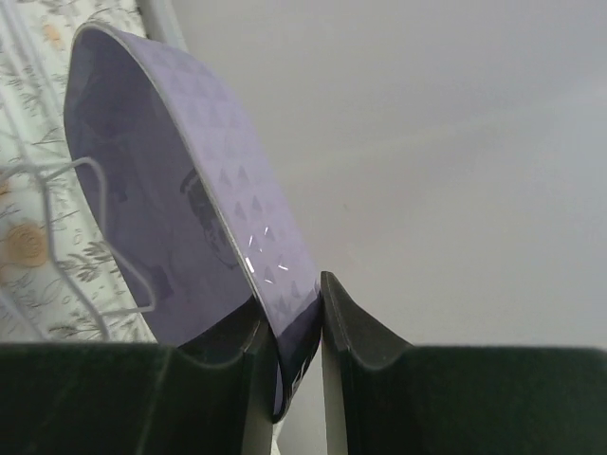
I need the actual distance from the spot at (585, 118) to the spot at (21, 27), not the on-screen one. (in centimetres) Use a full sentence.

The 3D distance between the spot at (585, 118) and the spot at (21, 27) comes to 48.0 cm.

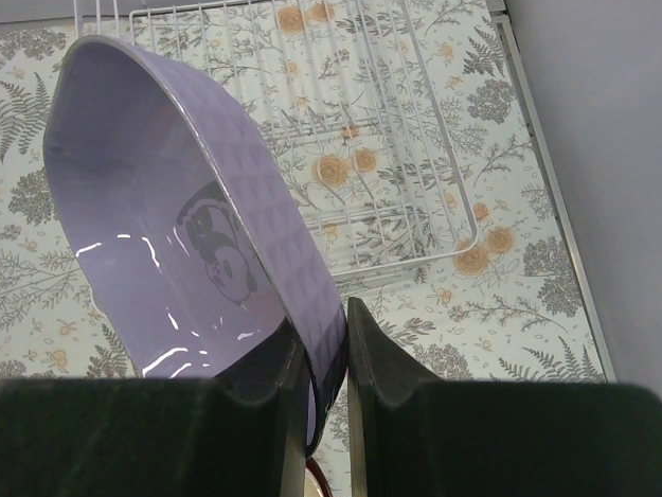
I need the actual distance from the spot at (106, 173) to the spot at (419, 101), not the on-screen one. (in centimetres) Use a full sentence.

The 3D distance between the spot at (106, 173) and the spot at (419, 101) comes to 39.8 cm.

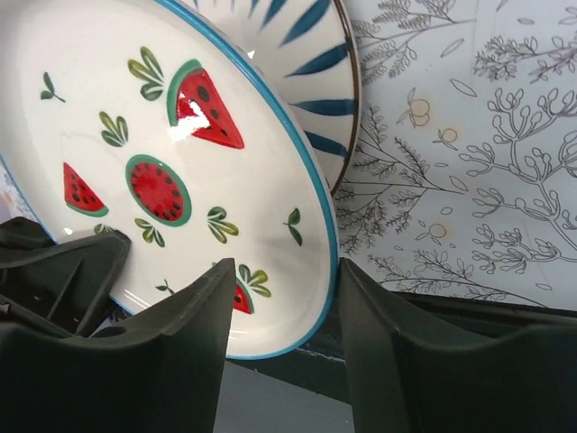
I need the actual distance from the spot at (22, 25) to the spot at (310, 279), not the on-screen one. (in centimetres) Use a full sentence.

The 3D distance between the spot at (22, 25) and the spot at (310, 279) comes to 17.0 cm.

